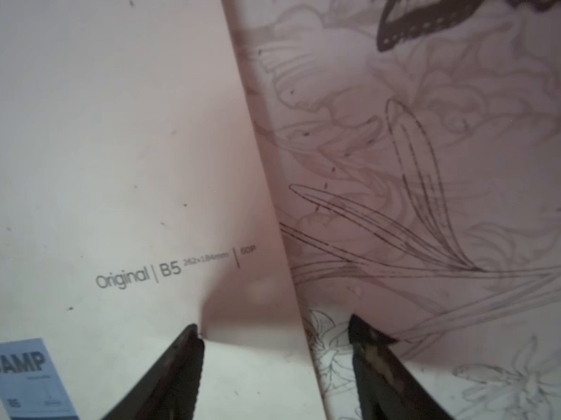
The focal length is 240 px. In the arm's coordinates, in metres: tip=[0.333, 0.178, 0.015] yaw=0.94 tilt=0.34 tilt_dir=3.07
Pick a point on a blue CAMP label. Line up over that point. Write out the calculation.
Blue CAMP label: at (18, 366)
Where the gripper would land: (280, 327)
Error right in the image ≈ -0.138 m
Error up in the image ≈ -0.034 m
Image right, in the arm's axes = (cos(yaw), sin(yaw)) = (cos(0.94), sin(0.94)) = (0.590, 0.808)
Image up, in the arm's axes = (-sin(yaw), cos(yaw)) = (-0.808, 0.590)
Move = error right * image right + error up * image up = -0.138 * (0.590, 0.808) + (-0.034) * (-0.808, 0.590) = (-0.054, -0.132) m
New position = tip + move = (0.333, 0.178) + (-0.054, -0.132) = (0.279, 0.046) m
Length of the move = sqrt((-0.054)^2 + (-0.132)^2) = 0.143 m
Already lined up (within 0.02 m)? 0.143 >= 0.02, so no
